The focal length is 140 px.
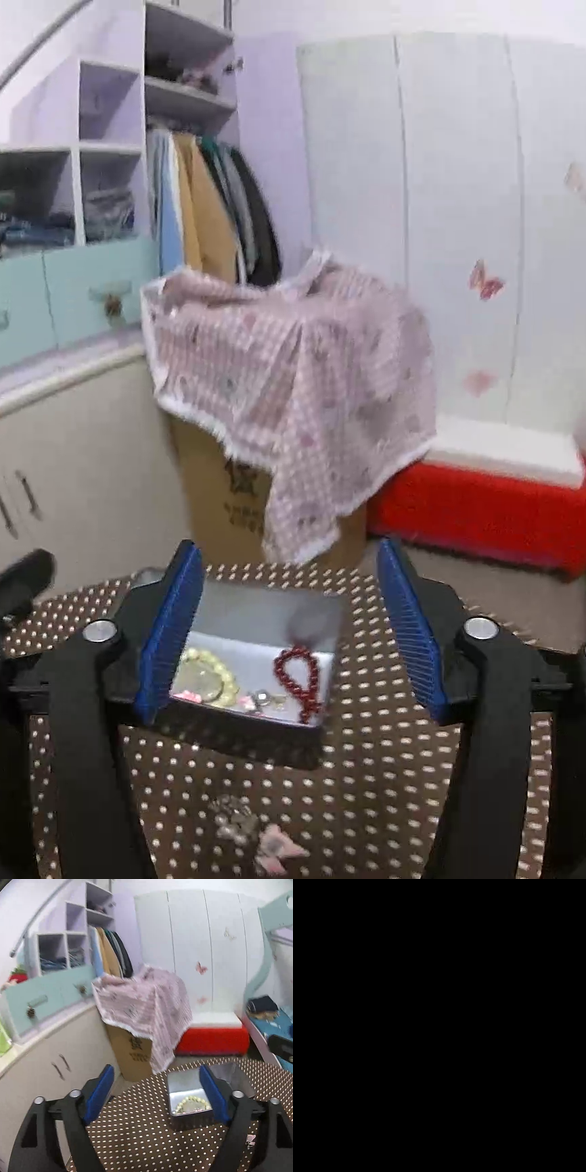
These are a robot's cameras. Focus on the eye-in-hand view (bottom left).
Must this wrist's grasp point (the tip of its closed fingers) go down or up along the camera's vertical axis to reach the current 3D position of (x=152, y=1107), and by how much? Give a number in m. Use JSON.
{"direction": "down", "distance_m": 0.131}

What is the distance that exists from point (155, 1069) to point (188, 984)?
3.322ft

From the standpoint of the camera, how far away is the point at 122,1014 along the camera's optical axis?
36.65 inches

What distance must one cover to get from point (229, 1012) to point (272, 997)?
0.623 m

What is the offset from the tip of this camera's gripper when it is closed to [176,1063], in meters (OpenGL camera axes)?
(0.299, -0.352, -1.257)

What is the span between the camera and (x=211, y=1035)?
4.008 feet

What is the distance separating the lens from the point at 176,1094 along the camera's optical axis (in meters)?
0.270

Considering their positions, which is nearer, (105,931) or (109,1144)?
(109,1144)

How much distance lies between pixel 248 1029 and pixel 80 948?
1.777 metres

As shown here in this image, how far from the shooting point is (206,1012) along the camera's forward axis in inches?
58.85

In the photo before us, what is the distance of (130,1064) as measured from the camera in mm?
1168

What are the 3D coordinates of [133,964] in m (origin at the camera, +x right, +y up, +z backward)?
(-0.149, 0.668, -1.439)

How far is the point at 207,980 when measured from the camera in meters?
1.350

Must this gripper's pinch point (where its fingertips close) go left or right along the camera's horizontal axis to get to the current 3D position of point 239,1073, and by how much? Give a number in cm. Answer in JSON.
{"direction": "right", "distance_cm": 16.8}

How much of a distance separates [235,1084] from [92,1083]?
0.274m

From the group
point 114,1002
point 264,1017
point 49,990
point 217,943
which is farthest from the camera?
point 217,943

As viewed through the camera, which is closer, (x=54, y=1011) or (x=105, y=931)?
(x=54, y=1011)

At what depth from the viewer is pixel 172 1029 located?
100.8cm

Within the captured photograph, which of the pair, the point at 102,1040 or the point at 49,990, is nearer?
the point at 49,990

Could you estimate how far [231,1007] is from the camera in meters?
1.380

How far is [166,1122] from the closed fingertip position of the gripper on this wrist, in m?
0.168

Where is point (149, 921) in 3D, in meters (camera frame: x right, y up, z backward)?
(0.000, 1.160, -1.239)

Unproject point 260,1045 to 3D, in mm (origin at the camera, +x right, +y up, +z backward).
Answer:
(951, -161, -877)

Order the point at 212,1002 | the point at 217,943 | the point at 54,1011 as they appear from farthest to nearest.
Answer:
the point at 212,1002 > the point at 217,943 > the point at 54,1011

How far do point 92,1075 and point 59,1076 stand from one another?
0.991ft

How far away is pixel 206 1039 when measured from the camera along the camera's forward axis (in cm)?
125.1

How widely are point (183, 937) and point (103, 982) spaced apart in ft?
3.181
